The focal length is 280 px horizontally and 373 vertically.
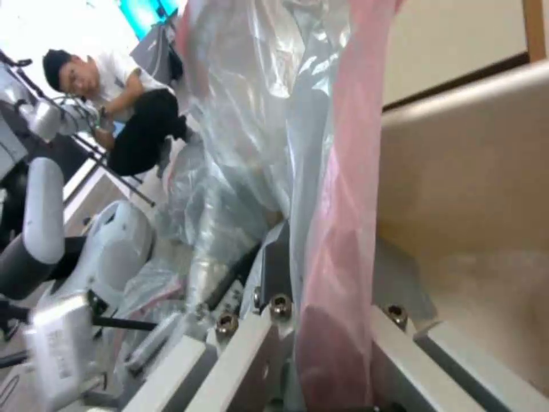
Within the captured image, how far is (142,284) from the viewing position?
86.6 cm

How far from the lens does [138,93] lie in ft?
5.58

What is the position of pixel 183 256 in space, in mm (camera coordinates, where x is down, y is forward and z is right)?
(157, 1200, -393)

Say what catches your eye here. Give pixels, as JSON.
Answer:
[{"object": "bin", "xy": [469, 182]}]

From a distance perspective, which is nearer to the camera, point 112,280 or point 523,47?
point 523,47

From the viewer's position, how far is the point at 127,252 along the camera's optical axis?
1.19 metres

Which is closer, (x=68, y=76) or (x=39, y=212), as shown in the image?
(x=39, y=212)

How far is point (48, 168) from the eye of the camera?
1244mm

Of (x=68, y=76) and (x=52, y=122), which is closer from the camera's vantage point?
(x=52, y=122)

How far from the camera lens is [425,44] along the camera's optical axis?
1.089 feet

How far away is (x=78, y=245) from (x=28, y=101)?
475mm

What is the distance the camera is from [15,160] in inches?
47.36

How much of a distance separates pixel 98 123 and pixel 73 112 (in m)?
0.30

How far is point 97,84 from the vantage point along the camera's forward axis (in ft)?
5.28

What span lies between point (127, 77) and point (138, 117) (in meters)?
0.18

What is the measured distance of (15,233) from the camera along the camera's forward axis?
113.9 centimetres

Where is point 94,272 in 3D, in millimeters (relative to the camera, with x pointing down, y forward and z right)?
(188, 1087, -710)

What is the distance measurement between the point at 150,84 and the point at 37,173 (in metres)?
0.82
